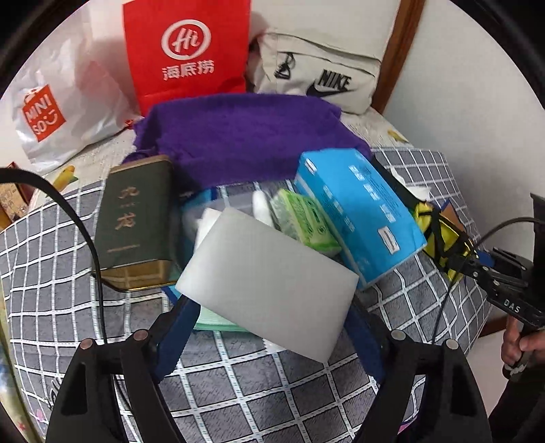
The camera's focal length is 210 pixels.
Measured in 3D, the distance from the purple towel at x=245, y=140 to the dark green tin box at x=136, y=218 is 21.3 centimeters.
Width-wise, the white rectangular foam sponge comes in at 4.7 centimeters.
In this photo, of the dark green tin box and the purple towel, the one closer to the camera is the dark green tin box.
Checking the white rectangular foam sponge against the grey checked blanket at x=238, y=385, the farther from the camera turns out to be the grey checked blanket.
